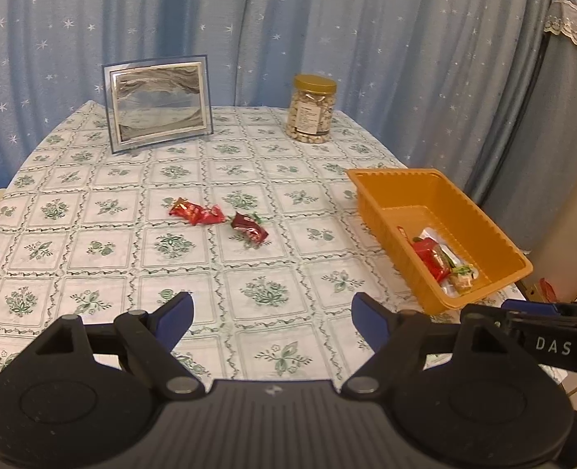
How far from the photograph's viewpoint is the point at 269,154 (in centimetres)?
59.3

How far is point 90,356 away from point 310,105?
2.082 ft

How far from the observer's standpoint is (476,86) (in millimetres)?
1031

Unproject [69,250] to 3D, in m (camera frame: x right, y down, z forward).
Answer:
(-0.287, 0.024, 0.331)

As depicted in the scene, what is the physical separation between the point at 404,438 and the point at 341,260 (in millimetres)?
363

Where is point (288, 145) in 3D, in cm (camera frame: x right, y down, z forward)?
(0.2, -18.7, 63.5)

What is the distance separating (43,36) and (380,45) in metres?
1.031

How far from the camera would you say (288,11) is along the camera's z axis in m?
0.709

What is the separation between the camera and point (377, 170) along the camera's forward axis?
48.6 cm

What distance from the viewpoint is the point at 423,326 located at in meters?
0.091

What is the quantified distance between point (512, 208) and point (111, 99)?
147.8 cm

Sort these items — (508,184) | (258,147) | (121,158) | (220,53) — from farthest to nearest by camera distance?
1. (508,184)
2. (220,53)
3. (258,147)
4. (121,158)

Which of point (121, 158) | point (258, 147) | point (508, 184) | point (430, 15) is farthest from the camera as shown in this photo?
point (508, 184)

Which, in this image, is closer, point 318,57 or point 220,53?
point 220,53

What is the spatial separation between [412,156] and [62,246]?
1.105 metres

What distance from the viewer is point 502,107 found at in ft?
3.442

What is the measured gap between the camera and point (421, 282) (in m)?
0.338

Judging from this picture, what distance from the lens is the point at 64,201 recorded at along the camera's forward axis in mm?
391

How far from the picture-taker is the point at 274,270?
14.80 inches

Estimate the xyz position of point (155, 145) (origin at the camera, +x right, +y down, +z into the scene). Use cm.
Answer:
(-26.3, -17.5, 55.4)

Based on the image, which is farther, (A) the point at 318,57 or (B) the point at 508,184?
(B) the point at 508,184

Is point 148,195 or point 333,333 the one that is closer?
point 333,333

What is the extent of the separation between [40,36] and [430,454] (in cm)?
99.4
